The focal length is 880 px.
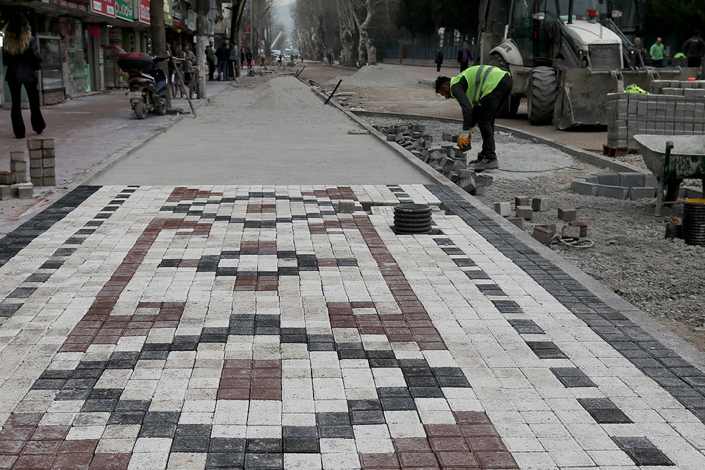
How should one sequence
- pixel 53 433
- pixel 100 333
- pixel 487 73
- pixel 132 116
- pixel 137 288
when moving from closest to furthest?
pixel 53 433 < pixel 100 333 < pixel 137 288 < pixel 487 73 < pixel 132 116

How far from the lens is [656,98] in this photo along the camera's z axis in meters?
12.7

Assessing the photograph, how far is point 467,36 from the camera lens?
57161 millimetres

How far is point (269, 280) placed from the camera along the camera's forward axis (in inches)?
233

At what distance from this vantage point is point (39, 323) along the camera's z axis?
4886 millimetres

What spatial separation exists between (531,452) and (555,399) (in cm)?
58

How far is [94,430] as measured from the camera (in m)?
3.53

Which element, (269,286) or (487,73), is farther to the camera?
(487,73)

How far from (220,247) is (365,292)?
5.40 ft

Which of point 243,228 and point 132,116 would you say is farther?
point 132,116

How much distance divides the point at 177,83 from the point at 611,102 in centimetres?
1691

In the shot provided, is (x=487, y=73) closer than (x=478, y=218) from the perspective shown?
No

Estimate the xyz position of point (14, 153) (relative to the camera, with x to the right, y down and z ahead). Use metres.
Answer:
(-3.66, -0.89, 9.28)

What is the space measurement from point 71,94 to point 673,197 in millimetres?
23166

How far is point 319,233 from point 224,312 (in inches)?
92.8

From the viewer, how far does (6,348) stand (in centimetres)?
447

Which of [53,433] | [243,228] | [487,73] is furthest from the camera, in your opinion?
[487,73]

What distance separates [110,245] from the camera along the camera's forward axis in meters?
6.86

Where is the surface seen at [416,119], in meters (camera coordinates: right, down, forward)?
(1.46, -2.65, 20.66)

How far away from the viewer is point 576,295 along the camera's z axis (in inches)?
227

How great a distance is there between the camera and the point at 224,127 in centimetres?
1771

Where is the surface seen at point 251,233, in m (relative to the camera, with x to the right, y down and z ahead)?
(-0.85, -0.02, 7.38)

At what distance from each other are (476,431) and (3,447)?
1902 millimetres
